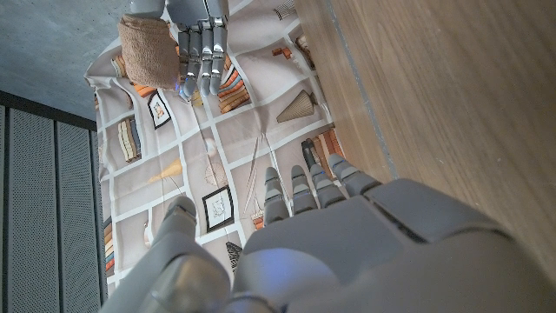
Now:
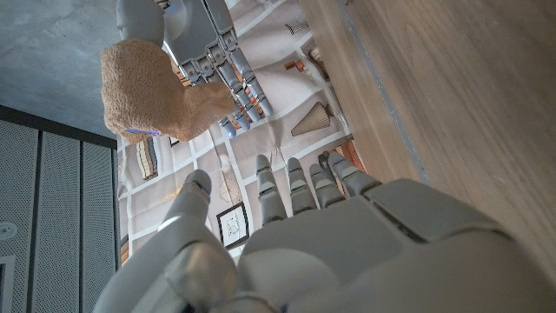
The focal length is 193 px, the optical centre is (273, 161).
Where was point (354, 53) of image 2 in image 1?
[336, 44]
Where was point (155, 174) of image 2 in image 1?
[139, 156]
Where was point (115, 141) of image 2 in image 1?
[93, 122]
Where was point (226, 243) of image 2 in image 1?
[211, 224]
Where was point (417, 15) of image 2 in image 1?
[386, 15]
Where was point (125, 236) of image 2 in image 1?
[108, 218]
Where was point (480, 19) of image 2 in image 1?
[429, 25]
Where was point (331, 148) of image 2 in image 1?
[314, 135]
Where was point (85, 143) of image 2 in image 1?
[59, 123]
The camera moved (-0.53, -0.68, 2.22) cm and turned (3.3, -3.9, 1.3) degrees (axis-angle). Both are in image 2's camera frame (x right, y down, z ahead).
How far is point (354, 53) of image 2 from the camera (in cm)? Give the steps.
Match in image 1: (336, 44)
Lens distortion: small, but non-square pixels can throw off triangulation
Depth by eye ≈ 34.9 cm
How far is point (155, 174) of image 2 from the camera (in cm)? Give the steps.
Match in image 1: (139, 156)
Lens distortion: small
Without the rotation = (139, 156) rotated by (-3.3, 3.9, -1.3) degrees = (158, 170)
Parallax in y = 170 - 174 = -4 px, too small to triangulate
Depth by eye ≈ 72.5 cm
